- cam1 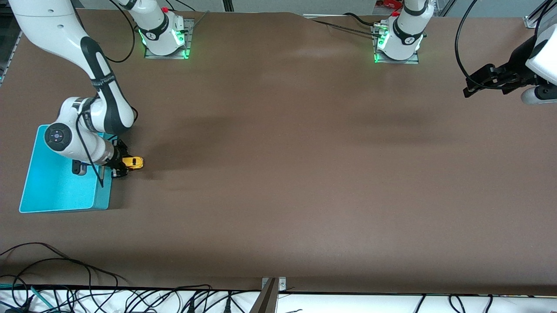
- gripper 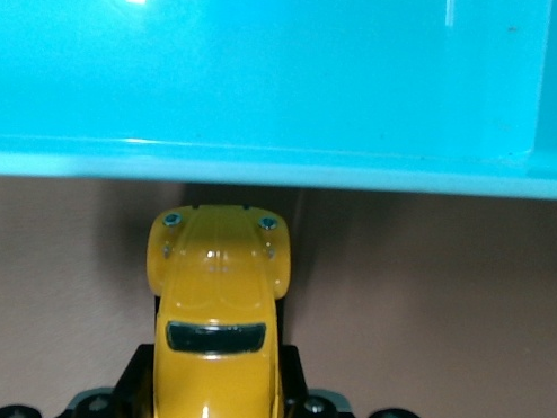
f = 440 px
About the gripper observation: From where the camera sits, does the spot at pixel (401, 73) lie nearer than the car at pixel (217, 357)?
No.
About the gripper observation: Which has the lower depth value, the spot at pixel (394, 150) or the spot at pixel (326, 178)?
The spot at pixel (326, 178).
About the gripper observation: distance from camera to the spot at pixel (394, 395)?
About 0.213 meters.
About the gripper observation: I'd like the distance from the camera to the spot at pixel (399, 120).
About 0.199 meters.
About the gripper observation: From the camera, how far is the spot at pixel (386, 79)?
About 0.197 meters.
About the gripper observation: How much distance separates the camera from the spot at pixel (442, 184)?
About 0.172 meters.
